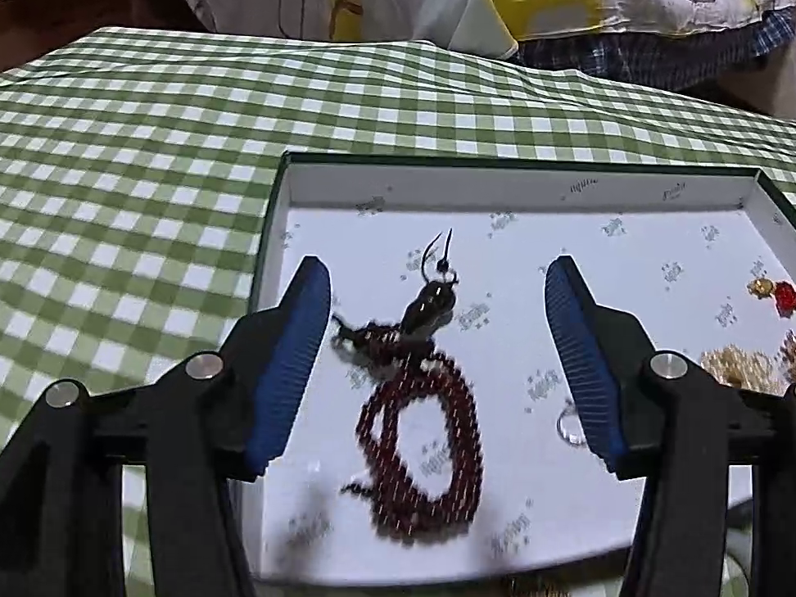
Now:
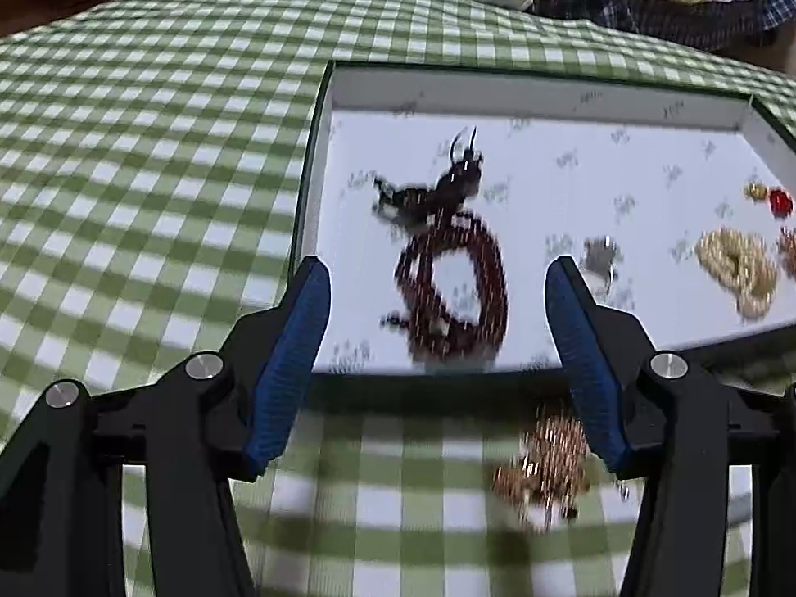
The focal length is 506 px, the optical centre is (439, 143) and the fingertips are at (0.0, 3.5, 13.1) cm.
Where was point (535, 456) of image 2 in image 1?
out of view
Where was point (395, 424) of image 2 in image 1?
out of view
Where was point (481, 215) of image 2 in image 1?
[454, 357]
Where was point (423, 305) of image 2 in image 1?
[388, 471]
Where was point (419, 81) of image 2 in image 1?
[388, 176]
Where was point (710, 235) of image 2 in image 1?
[711, 355]
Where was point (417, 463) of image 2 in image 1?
out of view
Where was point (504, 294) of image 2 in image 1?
[478, 459]
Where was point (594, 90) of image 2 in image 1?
[587, 178]
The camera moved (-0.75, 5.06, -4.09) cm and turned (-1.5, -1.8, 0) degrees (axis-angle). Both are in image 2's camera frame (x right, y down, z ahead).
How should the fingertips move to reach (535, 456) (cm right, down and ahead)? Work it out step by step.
In image 1: out of view, so can't triangulate
Estimated depth ≈ 15.4 cm
Right of the camera ≈ 3.5 cm
Down from the camera ≈ 11.2 cm
Offset = (right, down, depth) − fingertips = (3.5, 11.2, 15.4) − (0.0, 3.5, 13.1) = (3.5, 7.7, 2.3) cm
If I closed now, would that point be between the fingertips? no
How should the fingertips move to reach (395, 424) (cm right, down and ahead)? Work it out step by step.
In image 1: out of view, so can't triangulate
Estimated depth ≈ 16.3 cm
Right of the camera ≈ -1.6 cm
Down from the camera ≈ 10.2 cm
Offset = (right, down, depth) − fingertips = (-1.6, 10.2, 16.3) − (0.0, 3.5, 13.1) = (-1.6, 6.7, 3.2) cm
If I closed now, would that point be between the fingertips? no
